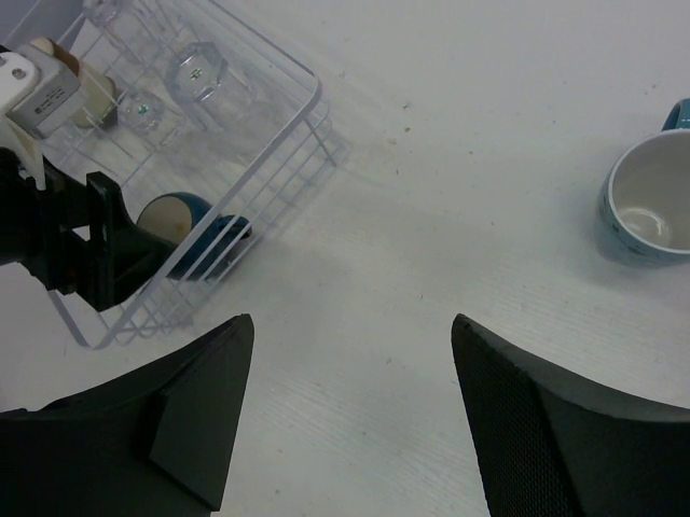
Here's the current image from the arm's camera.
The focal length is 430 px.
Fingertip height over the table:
0.242 m
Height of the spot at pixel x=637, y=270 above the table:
0.000 m
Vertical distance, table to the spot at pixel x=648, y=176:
0.045 m
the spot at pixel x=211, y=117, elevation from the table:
0.075 m
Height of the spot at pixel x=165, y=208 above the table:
0.084 m
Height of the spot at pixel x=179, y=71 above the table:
0.107 m
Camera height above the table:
0.383 m
